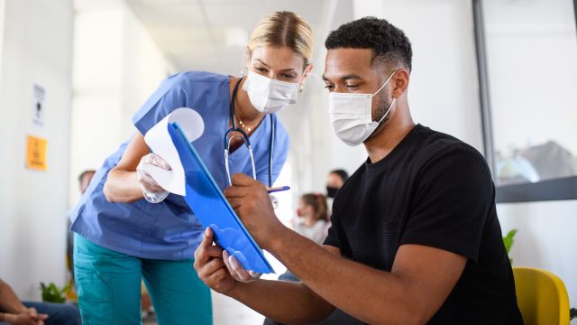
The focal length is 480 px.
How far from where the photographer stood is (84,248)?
1251mm

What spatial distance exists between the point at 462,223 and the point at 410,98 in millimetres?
1917

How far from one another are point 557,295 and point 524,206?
1.22 meters

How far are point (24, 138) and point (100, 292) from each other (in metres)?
1.54

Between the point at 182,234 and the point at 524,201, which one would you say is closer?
the point at 182,234

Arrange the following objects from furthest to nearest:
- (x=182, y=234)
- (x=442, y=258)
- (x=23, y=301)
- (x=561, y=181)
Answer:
(x=23, y=301) > (x=561, y=181) > (x=182, y=234) > (x=442, y=258)

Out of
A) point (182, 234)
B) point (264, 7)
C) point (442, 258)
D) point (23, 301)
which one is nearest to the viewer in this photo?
point (442, 258)

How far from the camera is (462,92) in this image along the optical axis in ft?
8.30

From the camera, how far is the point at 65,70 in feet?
9.55

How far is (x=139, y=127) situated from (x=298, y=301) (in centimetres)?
57

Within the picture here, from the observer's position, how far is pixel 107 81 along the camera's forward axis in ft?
14.1

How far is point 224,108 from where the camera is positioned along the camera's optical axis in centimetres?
130

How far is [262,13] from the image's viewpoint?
4.59 meters

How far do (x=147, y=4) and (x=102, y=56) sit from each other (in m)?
0.62

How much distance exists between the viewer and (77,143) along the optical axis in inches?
168

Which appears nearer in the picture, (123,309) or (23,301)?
(123,309)

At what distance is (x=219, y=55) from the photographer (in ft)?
19.0

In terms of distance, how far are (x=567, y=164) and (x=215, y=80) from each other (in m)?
1.26

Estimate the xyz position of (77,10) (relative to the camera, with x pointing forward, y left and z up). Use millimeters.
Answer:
(4273, 1863, 1344)

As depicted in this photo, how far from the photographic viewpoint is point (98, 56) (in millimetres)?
4320

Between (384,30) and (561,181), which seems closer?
(384,30)

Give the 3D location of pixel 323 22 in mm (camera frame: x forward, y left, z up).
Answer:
(4645, -334, 1348)

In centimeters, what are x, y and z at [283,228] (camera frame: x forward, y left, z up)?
(64, 1, -9)
